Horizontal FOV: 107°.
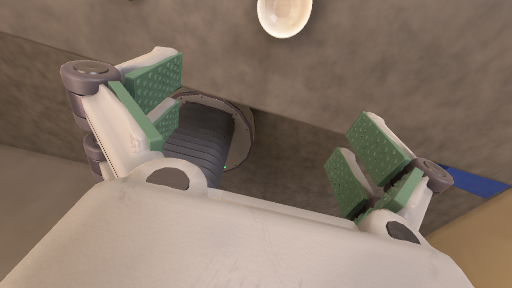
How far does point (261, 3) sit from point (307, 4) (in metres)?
0.07

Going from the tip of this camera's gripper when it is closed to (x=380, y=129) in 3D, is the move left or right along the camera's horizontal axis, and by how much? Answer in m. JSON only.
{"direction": "right", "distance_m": 0.061}

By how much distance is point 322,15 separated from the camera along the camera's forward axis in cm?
32.1

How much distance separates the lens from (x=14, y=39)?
3.643ft

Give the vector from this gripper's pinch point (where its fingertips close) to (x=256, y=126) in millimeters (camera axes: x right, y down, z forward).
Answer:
(-2, -109, 1248)

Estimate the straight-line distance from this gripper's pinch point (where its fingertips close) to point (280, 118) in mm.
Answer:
1218

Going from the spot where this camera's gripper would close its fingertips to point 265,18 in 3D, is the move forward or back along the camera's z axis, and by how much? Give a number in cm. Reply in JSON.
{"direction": "forward", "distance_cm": 18.2}

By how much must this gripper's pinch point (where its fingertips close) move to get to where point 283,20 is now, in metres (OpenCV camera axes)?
(0.040, -0.191, 0.193)

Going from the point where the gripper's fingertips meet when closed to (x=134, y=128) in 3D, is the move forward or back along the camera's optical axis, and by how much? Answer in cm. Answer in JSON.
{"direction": "back", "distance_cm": 7.8}

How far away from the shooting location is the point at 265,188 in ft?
5.86

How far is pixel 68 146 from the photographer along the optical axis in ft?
5.27

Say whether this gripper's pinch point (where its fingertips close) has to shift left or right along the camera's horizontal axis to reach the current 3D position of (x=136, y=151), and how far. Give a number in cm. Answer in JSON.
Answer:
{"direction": "left", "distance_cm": 3.6}

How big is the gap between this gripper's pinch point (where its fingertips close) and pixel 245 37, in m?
0.28

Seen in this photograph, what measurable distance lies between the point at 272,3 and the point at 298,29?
6.4cm

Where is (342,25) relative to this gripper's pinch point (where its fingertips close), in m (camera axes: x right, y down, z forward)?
(0.142, -0.186, 0.200)

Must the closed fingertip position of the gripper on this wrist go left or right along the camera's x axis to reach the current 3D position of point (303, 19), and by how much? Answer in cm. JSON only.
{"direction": "right", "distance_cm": 6.8}

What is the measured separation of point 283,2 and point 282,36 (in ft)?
0.19

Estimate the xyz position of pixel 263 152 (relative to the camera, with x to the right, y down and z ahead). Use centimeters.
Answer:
(6.0, 6.8, 152.0)

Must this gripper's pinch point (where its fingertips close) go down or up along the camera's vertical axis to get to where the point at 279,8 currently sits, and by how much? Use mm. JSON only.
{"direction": "up", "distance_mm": 205}

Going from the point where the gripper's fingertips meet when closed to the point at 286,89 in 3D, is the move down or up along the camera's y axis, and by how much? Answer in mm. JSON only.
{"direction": "up", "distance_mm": 98}
